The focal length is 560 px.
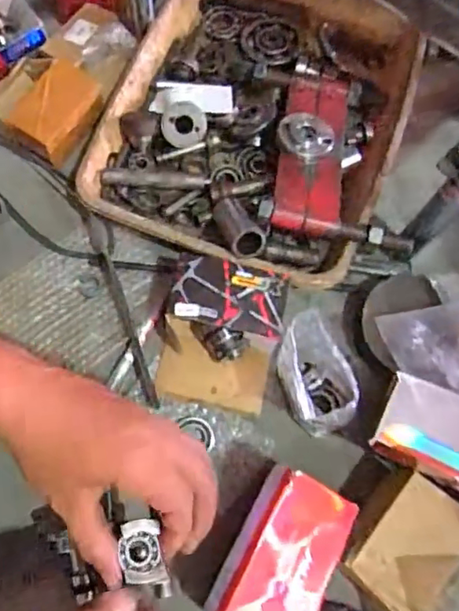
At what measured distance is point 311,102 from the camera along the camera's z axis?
583mm

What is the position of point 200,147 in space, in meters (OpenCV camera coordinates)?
(-0.033, -0.168, 0.582)

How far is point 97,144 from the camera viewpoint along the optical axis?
551 millimetres

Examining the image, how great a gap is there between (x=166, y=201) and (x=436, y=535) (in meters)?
0.380

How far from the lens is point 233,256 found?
0.509 meters

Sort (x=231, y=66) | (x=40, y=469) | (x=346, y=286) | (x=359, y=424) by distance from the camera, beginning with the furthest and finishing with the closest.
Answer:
(x=231, y=66)
(x=346, y=286)
(x=359, y=424)
(x=40, y=469)

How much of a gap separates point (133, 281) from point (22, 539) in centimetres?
25.3

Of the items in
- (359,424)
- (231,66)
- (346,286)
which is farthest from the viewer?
(231,66)

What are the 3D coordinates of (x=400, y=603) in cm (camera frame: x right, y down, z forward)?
(11.8, 21.0, 42.7)

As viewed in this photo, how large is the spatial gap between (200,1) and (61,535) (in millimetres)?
585

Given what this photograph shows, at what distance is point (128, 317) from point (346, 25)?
433 millimetres

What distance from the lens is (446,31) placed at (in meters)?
0.470

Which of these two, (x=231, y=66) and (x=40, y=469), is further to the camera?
(x=231, y=66)

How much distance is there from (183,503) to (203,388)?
187mm

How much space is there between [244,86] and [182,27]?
0.402ft

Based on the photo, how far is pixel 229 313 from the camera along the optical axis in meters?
0.487

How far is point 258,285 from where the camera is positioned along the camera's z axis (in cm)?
49.4

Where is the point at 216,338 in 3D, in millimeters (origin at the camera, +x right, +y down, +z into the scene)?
(-14, 29, 503)

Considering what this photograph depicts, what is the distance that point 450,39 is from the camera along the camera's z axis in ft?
1.549

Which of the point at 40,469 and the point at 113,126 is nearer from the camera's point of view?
the point at 40,469

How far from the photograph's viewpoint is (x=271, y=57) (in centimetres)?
63.3

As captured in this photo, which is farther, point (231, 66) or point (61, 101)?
point (231, 66)

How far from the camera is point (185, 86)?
59.2cm
